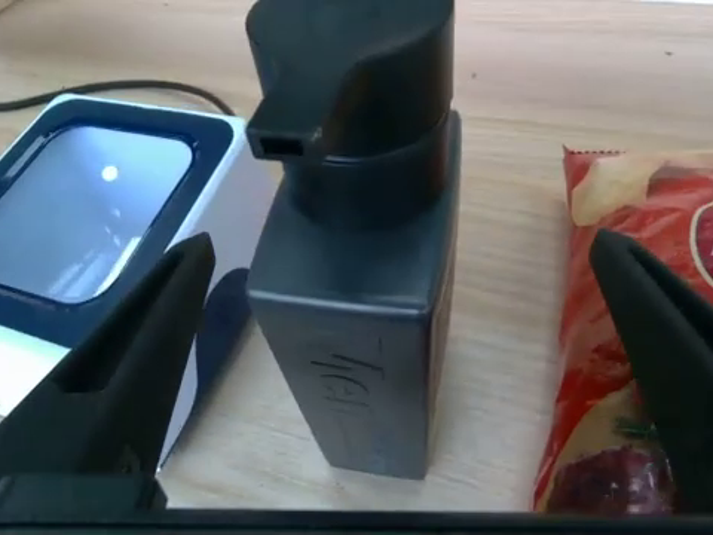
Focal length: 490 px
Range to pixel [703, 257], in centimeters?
roughly 14.6 centimeters

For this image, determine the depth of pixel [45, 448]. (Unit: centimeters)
roughly 6.5 centimeters

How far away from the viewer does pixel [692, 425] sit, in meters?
roughly 0.078 meters

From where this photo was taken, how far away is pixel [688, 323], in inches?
roughly 3.3 inches

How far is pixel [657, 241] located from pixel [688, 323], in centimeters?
roughly 8.7 centimeters

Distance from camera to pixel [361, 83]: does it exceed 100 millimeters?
no

